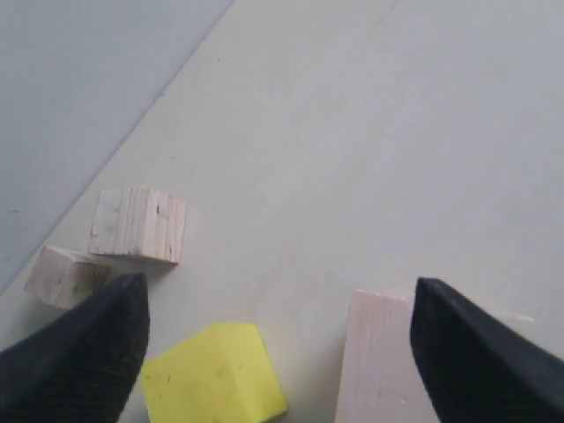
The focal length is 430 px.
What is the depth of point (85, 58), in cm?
34.5
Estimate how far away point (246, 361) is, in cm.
26.8
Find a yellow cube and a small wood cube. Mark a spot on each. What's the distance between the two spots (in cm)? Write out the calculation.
Yellow cube: pixel (216, 378), depth ≈ 24.9 cm
Small wood cube: pixel (139, 222), depth ≈ 31.8 cm
Gap across the image ≈ 10.7 cm
Depth gap = 31.8 − 24.9 = 6.9 cm
Total distance = √(gap across the image² + depth gap²) = √(10.7² + 6.9²) = 12.7 cm
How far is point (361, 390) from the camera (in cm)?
20.0
